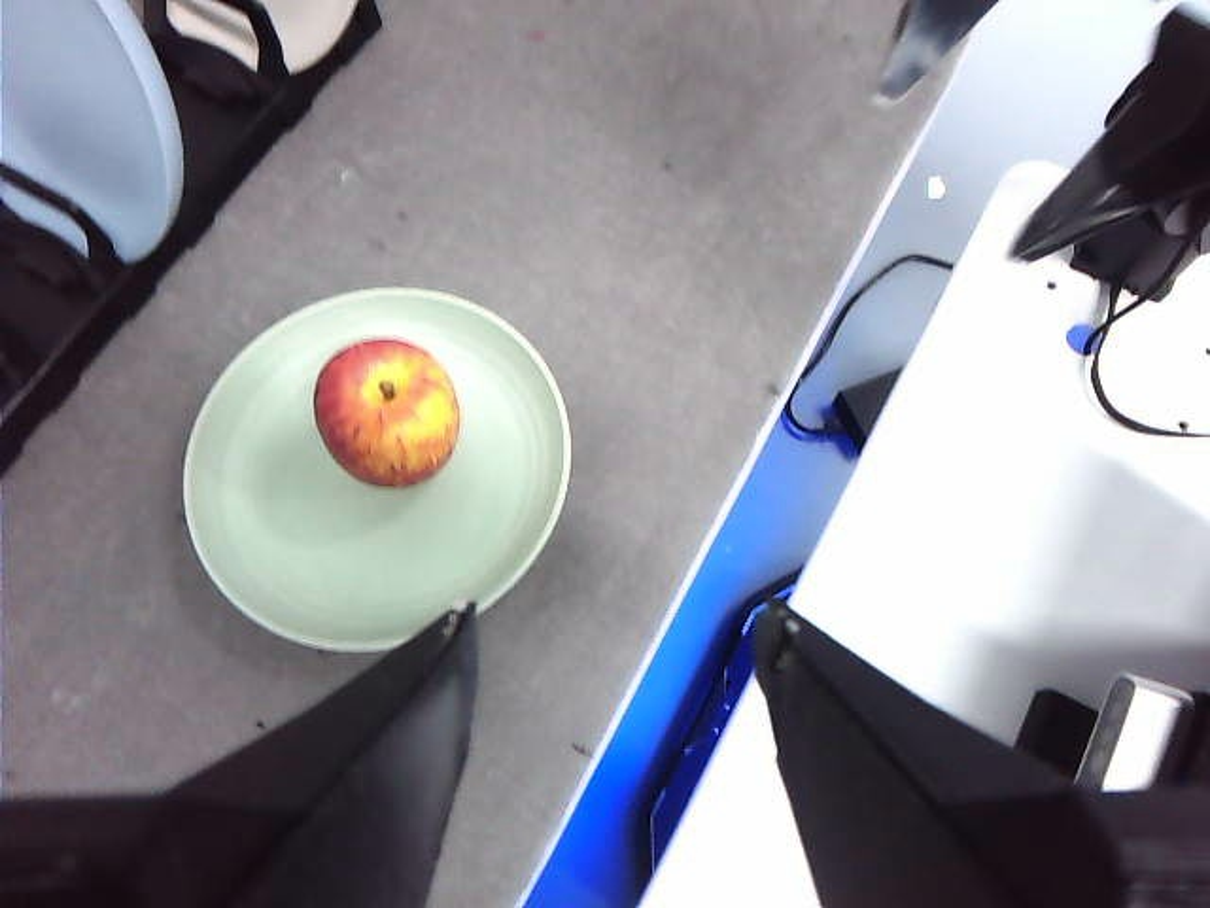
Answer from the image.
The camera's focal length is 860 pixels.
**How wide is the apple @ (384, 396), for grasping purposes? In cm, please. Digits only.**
7.0

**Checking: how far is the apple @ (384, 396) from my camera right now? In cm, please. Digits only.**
41.4

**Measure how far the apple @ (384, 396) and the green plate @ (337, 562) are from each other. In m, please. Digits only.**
0.102

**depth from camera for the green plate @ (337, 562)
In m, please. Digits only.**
0.457

